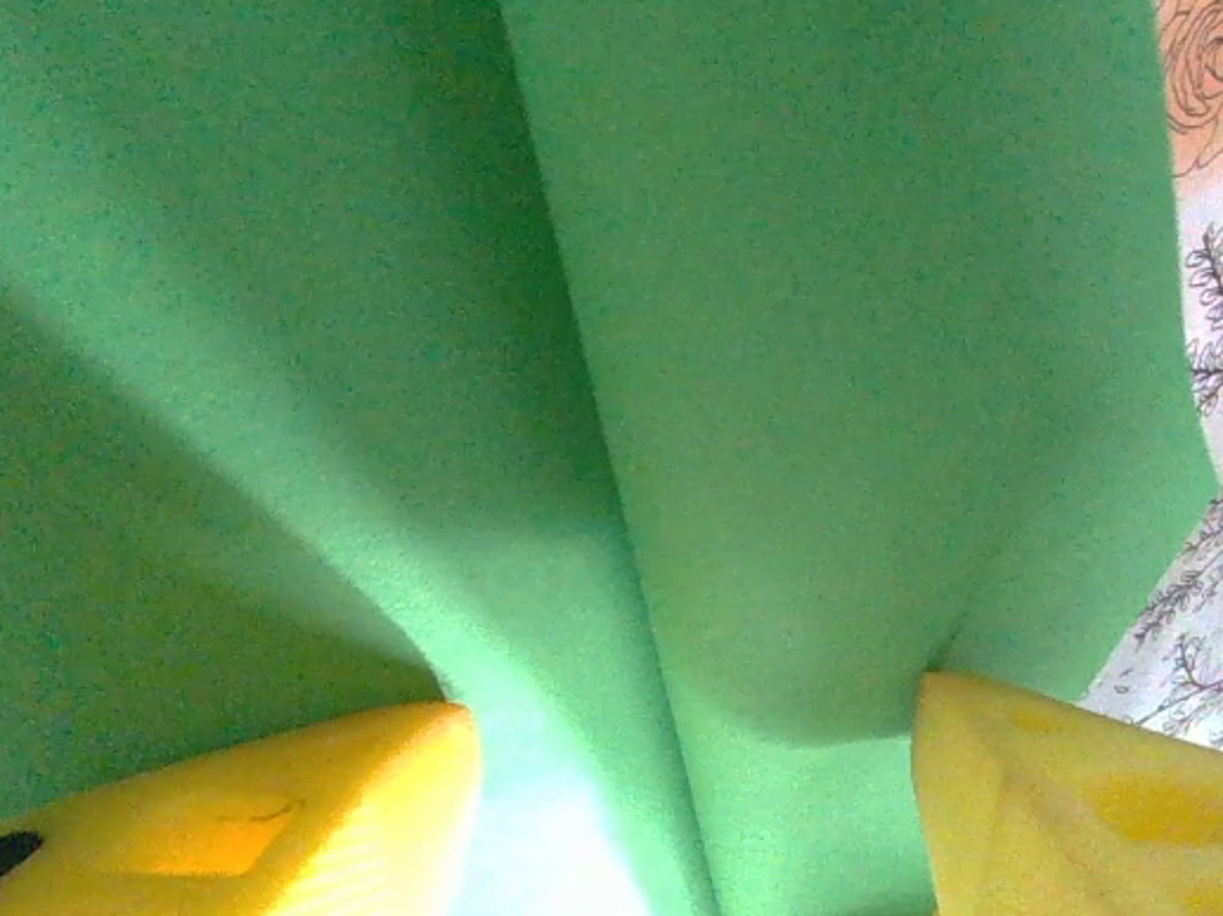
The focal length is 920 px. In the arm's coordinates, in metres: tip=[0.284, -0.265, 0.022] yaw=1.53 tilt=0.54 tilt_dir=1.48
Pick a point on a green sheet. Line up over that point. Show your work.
Green sheet: at (836, 60)
Where the gripper would land: (636, 668)
Gap right in the picture ≈ 0.018 m
Gap up in the picture ≈ 0.063 m
Picture right, in the arm's axes = (cos(yaw), sin(yaw)) = (cos(1.53), sin(1.53)) = (0.041, 0.999)
Picture up, in the arm's axes = (-sin(yaw), cos(yaw)) = (-0.999, 0.041)
Move = gap right × picture right + gap up × picture up = 0.018 × (0.041, 0.999) + 0.063 × (-0.999, 0.041) = (-0.062, 0.021) m
New position = tip + move = (0.284, -0.265) + (-0.062, 0.021) = (0.222, -0.244) m
Distance to move = √((-0.062)² + 0.021²) = 0.065 m
Lined up already (within 0.02 m)? 0.065 ≥ 0.02, so no
